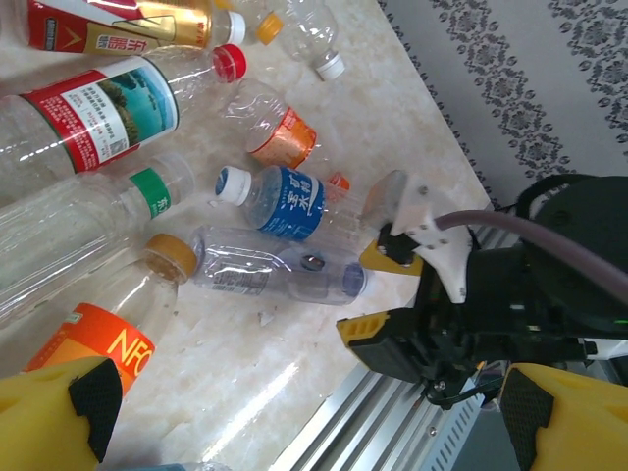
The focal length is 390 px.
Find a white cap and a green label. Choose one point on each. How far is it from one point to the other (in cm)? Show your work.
White cap: at (234, 182), depth ≈ 31.9 cm
Green label: at (147, 181), depth ≈ 27.7 cm
Offset in the image plane ≈ 5.5 cm
Depth offset = 31.9 - 27.7 = 4.2 cm
Total distance = sqrt(offset in the image plane^2 + depth offset^2) = sqrt(5.5^2 + 4.2^2) = 6.9 cm
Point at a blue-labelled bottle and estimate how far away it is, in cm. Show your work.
Pixel: (287, 203)
Edges: (281, 236), (298, 172)
Apparent size = sqrt((298 - 281)^2 + (236 - 172)^2) = 66 px
Real size ≈ 5.9 cm
Depth = focal length * real size / apparent size = 390 * 5.9 / 66 = 34.9 cm
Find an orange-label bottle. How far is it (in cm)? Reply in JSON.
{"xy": [92, 333], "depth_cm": 22.6}
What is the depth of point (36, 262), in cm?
22.5
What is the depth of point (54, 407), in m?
0.072
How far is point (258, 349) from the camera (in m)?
0.343
